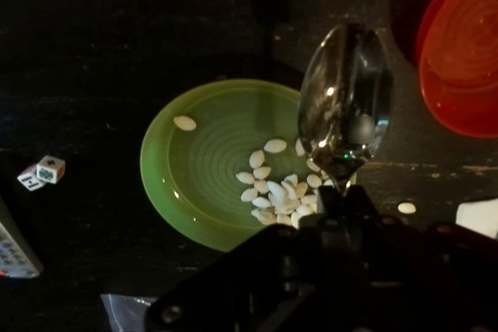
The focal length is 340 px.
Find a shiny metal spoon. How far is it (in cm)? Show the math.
Location: (346, 92)
Edge pixels: (335, 185), (354, 22)
Apparent size = sqrt((354 - 335)**2 + (185 - 22)**2) = 164 px
Physical size ~ 7.2 cm
Depth = focal length * physical size / apparent size = 340 * 7.2 / 164 = 14.9 cm
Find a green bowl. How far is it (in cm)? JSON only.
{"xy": [157, 184], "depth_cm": 30.3}
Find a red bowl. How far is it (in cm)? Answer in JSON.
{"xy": [486, 69], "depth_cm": 25.3}
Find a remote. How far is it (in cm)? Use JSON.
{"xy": [4, 235], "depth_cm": 34.3}
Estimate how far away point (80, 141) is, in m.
0.296
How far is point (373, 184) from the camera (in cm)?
32.2
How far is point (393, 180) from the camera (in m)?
0.319
